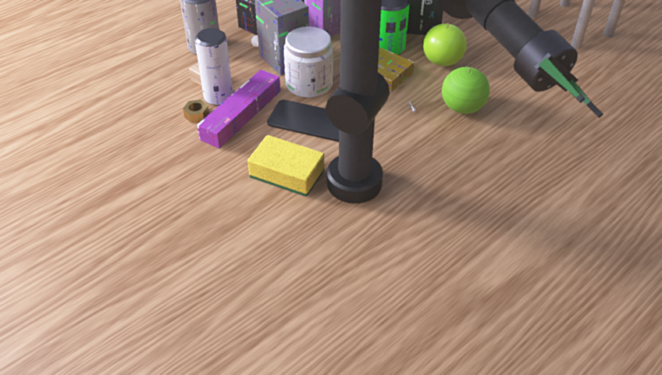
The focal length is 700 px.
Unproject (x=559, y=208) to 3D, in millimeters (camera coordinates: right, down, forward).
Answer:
(358, 34, 1100)

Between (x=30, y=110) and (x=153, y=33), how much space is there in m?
0.304

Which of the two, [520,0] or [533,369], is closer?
[533,369]

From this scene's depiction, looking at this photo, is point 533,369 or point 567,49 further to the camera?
point 533,369

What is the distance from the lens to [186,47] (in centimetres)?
139.7

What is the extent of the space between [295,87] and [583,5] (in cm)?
57.4

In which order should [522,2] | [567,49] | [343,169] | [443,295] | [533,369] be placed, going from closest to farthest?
[567,49], [533,369], [443,295], [343,169], [522,2]

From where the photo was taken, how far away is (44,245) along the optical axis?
1.042 m

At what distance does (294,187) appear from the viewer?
1.110m

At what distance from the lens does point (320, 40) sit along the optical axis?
1.238m

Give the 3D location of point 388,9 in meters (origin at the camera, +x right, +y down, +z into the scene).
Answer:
(0.106, -0.329, 1.299)

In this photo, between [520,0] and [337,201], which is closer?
[337,201]

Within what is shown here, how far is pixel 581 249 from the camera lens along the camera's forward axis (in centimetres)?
104.4

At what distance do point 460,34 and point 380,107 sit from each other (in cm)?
39.4

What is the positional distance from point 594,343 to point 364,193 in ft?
1.278

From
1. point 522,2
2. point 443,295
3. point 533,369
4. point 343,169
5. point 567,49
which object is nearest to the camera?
point 567,49

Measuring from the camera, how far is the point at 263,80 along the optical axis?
126.8 cm

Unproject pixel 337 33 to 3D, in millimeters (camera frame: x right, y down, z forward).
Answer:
(14, -315, 1431)

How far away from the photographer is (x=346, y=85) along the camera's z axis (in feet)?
3.169

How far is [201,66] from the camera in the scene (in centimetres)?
121.3

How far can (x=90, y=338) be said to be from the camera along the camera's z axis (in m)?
0.932

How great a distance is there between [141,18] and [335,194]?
2.148 ft

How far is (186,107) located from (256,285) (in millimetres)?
398
